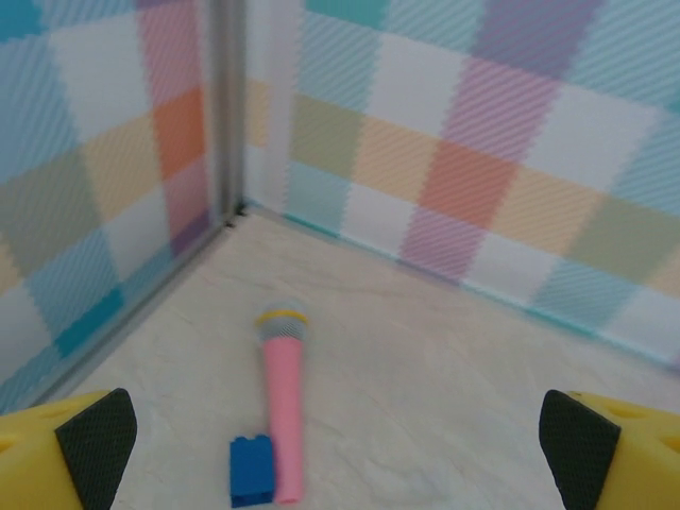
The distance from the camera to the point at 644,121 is 0.36 metres.
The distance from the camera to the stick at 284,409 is 0.35 metres.
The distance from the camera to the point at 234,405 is 0.37 metres.
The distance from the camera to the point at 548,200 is 0.44 metres.
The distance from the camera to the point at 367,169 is 0.50 metres.
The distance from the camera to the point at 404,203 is 0.51 metres.
